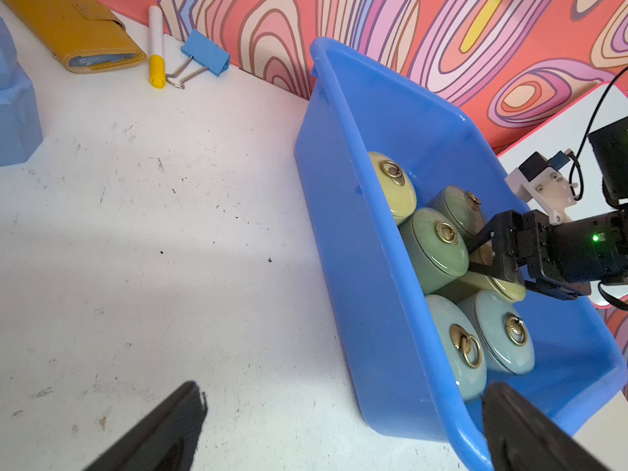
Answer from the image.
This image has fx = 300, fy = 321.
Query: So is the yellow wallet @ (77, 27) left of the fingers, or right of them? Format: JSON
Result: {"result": "left"}
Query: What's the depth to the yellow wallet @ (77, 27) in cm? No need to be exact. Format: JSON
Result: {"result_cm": 29}
